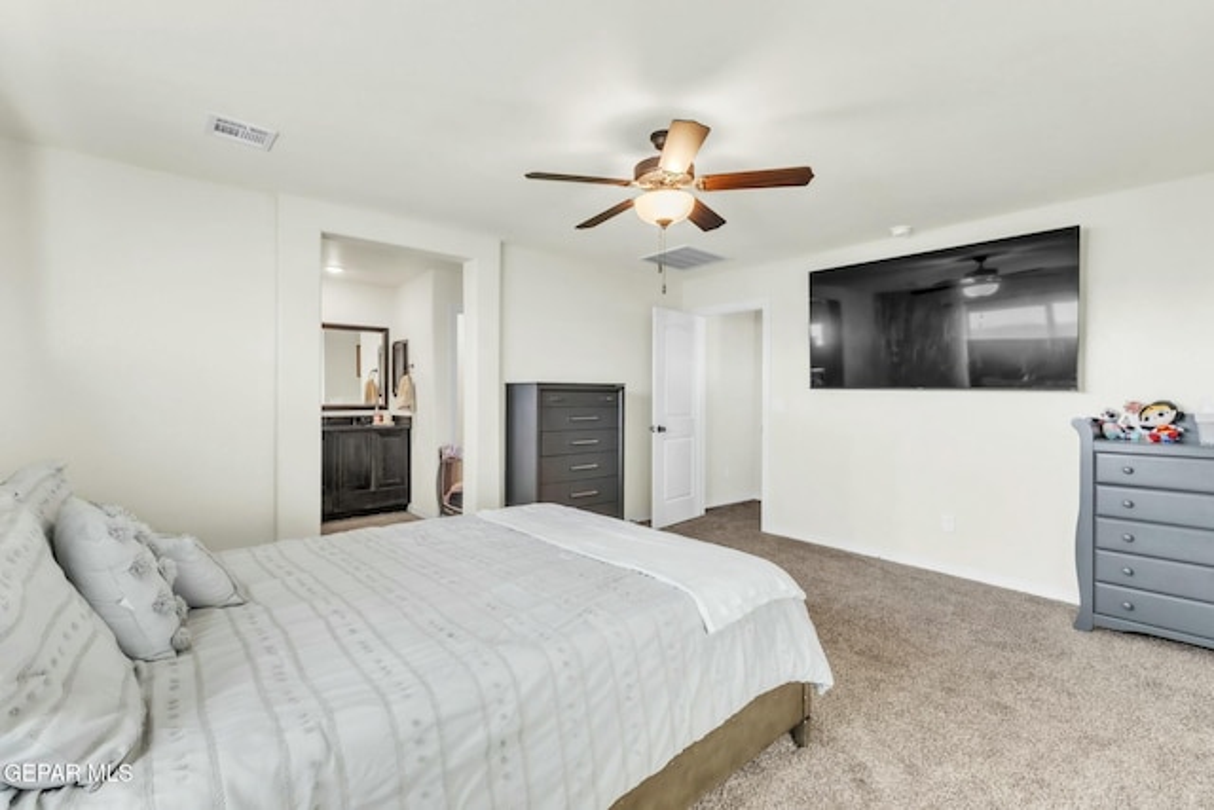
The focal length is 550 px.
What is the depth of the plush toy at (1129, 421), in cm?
294.5
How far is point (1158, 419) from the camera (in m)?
2.895
